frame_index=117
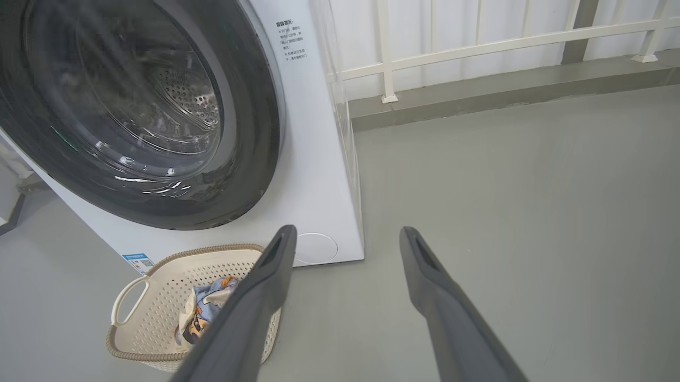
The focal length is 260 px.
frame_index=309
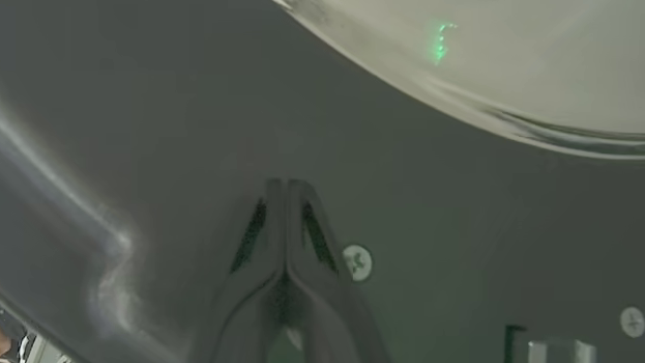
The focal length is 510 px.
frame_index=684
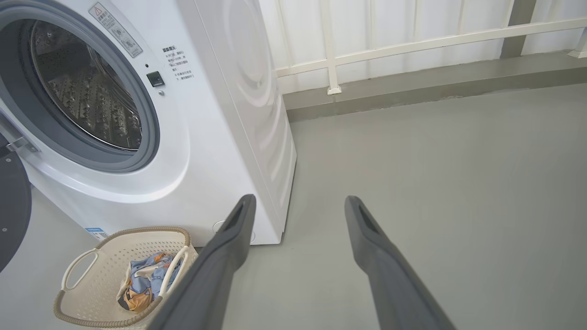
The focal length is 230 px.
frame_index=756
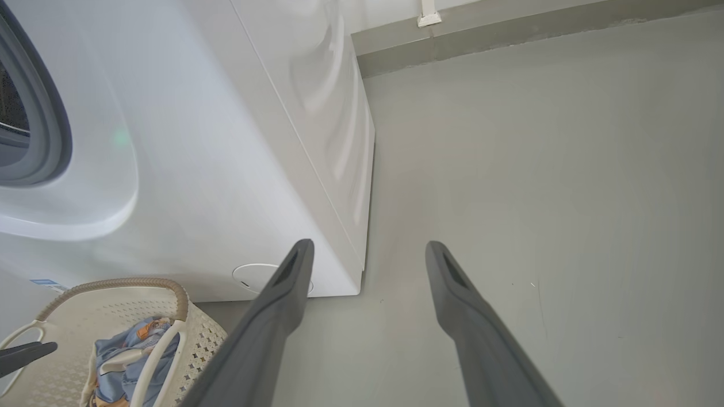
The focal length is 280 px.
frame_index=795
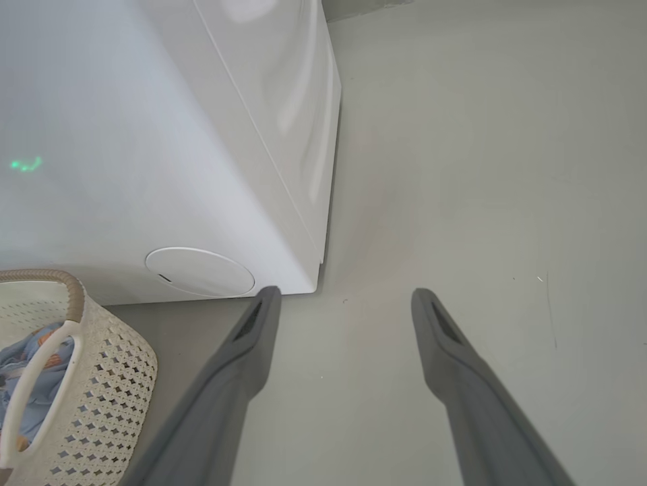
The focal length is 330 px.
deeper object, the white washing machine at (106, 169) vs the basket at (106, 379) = The basket
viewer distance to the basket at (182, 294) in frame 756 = 13.3 in
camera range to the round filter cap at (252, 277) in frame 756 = 14.9 in
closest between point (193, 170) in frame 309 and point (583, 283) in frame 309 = Point (193, 170) in frame 309
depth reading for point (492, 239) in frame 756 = 16.8 in
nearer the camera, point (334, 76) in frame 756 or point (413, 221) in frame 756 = Point (334, 76) in frame 756
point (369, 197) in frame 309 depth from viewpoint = 5.0 in
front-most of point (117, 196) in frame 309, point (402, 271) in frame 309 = Point (117, 196) in frame 309
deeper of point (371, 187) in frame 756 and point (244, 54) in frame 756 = Point (371, 187) in frame 756
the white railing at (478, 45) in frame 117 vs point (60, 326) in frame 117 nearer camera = Point (60, 326) in frame 117
